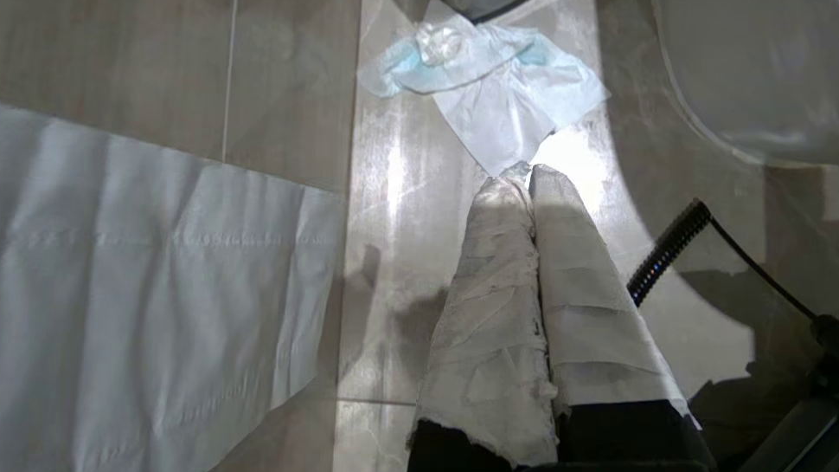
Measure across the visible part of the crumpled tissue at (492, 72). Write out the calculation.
Physical span ≈ 14.1 cm
Opposite edges: (453, 130), (524, 28)
Apparent span = √((524 − 453)² + (130 − 28)²) = 124 px
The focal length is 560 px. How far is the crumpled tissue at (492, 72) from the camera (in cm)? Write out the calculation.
Depth = focal length × physical span / apparent span = 560 × 14.1 / 124 = 63.7 cm
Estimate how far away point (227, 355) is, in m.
0.194
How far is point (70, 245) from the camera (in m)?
0.120
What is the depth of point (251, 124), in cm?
40.0
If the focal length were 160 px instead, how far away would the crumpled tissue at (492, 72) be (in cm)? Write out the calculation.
Depth = focal length × physical span / apparent span = 160 × 14.1 / 124 = 18.2 cm
